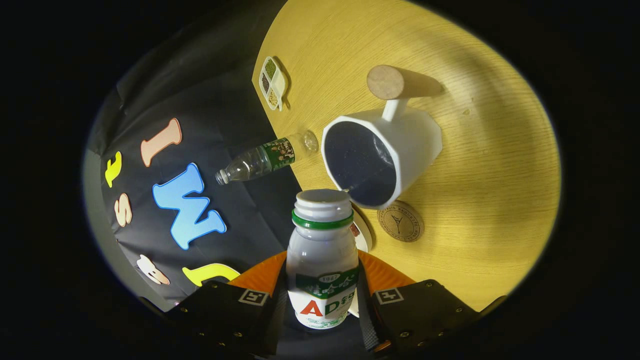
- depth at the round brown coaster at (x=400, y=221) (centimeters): 22.3
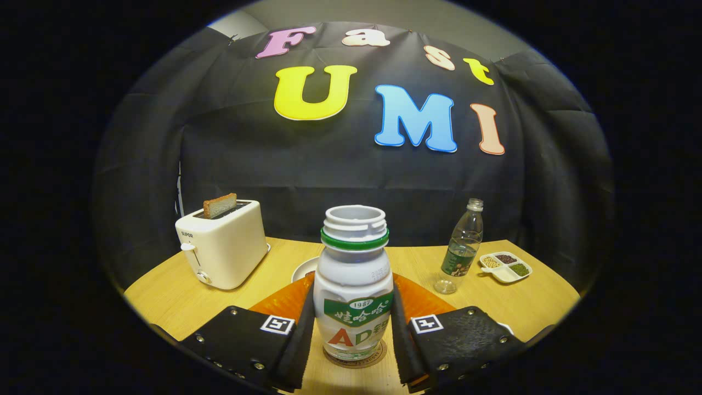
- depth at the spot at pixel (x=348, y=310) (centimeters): 9.0
